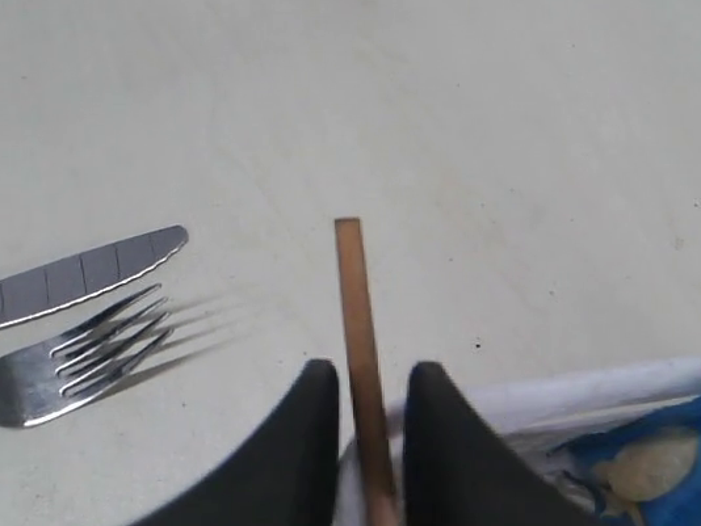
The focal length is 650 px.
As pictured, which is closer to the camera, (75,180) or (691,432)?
(691,432)

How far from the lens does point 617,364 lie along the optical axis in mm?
226

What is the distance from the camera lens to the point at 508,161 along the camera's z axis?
253 mm

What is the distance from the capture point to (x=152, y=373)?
216 mm

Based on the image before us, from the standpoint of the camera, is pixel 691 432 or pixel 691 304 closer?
pixel 691 432

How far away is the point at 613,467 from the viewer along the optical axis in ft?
0.542

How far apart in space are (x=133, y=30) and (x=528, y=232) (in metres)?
0.179

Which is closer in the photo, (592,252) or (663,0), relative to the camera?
(592,252)

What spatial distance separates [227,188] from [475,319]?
103 mm

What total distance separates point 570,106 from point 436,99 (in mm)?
55

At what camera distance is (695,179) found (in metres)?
0.255

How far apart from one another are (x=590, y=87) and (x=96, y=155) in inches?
7.86

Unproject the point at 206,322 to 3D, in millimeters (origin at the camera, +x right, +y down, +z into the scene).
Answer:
(-49, 20, 223)

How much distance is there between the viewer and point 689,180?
0.254m

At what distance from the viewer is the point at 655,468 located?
15.7cm

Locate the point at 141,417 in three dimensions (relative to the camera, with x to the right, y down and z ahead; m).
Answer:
(-0.067, 0.050, 0.211)

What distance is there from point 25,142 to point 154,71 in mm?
56

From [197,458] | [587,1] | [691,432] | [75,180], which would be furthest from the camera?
[587,1]

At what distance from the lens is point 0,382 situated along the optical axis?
0.212 metres

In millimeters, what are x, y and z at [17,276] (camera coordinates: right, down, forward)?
(-114, 4, 225)

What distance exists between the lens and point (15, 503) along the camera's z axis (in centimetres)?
20.0

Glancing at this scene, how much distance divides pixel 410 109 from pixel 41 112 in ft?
0.470

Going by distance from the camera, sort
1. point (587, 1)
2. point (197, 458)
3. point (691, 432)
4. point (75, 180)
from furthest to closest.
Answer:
point (587, 1) > point (75, 180) > point (197, 458) > point (691, 432)
